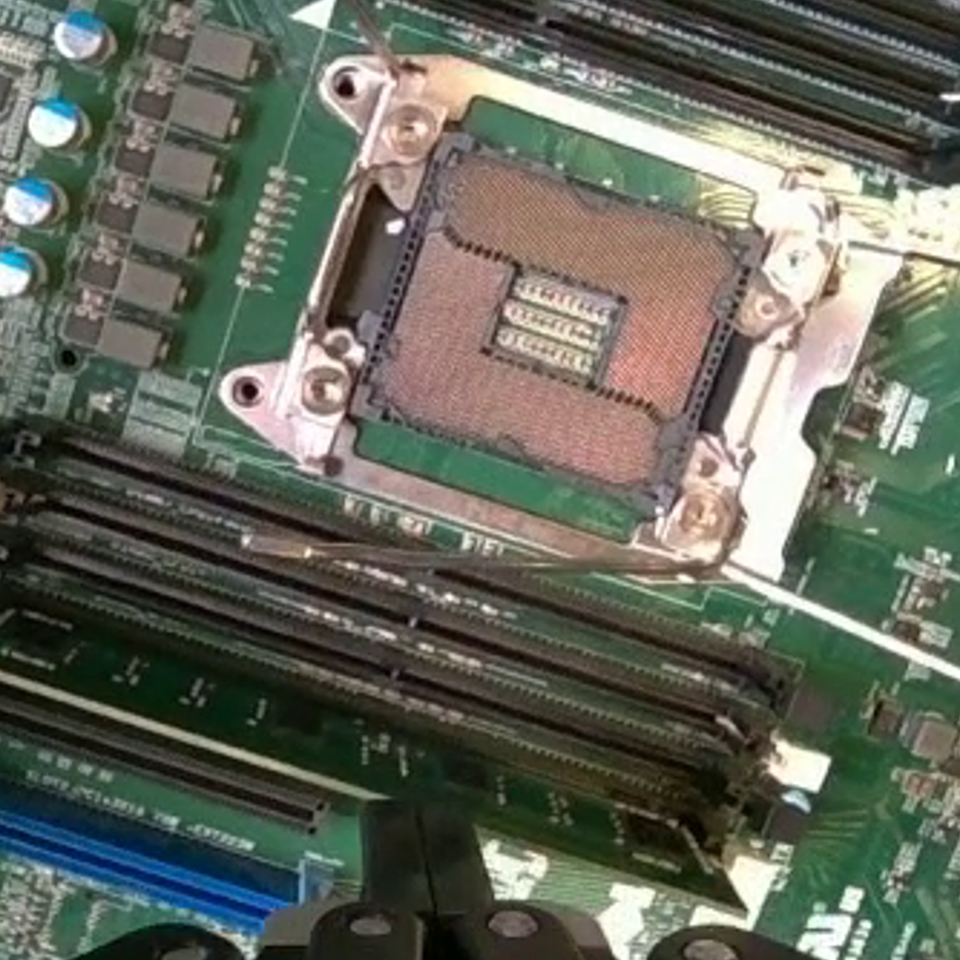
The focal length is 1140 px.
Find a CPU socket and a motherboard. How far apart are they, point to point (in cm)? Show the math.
CPU socket: at (630, 352), depth ≈ 19.8 cm
Motherboard: at (642, 415), depth ≈ 19.9 cm
Offset in the image plane ≈ 1.1 cm
Depth offset = 19.9 - 19.8 = 0.1 cm
Total distance = √(offset in the image plane² + depth offset²) = √(1.1² + 0.1²) = 1.1 cm
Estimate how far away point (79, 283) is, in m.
0.200
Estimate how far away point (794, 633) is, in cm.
20.6
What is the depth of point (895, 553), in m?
0.203
